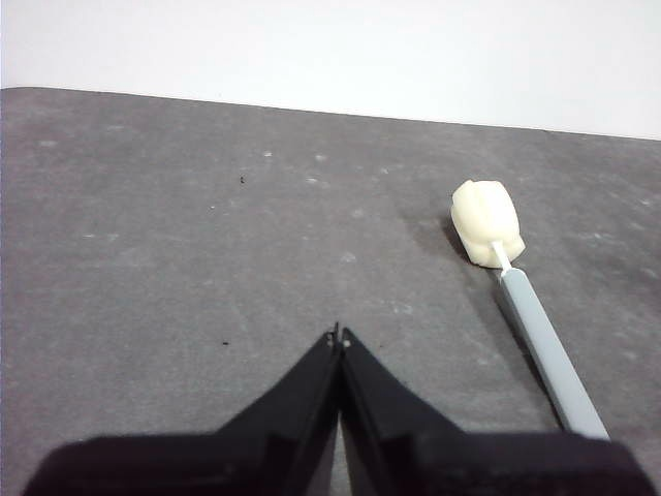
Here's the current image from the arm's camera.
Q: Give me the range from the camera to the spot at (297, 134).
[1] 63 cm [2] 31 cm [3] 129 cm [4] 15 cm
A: [1] 63 cm
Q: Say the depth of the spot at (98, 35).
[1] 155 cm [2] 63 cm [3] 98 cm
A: [2] 63 cm
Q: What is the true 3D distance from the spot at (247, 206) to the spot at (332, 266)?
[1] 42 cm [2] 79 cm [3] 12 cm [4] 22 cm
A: [3] 12 cm
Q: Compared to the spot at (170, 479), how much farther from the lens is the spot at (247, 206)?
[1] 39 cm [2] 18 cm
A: [1] 39 cm
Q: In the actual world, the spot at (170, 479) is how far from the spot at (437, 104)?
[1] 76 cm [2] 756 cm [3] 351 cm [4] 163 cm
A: [1] 76 cm
